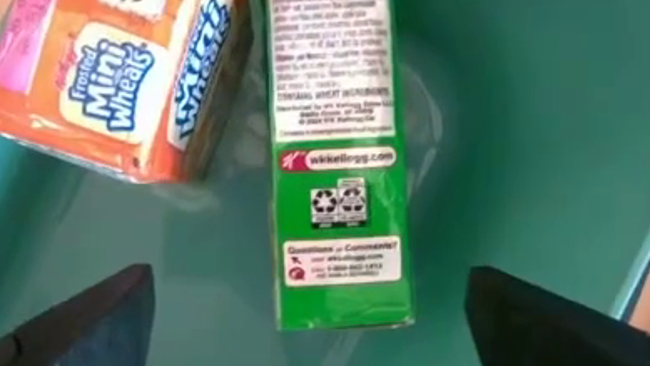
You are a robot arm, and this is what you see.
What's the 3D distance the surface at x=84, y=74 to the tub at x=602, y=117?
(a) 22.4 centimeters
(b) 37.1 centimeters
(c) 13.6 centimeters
c
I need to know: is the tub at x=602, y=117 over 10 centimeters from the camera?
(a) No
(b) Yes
b
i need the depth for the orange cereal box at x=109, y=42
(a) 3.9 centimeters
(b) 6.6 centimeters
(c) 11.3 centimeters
c
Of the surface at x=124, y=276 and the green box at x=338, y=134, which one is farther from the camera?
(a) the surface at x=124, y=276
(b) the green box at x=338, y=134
b
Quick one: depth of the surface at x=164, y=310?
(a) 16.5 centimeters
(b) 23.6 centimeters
b
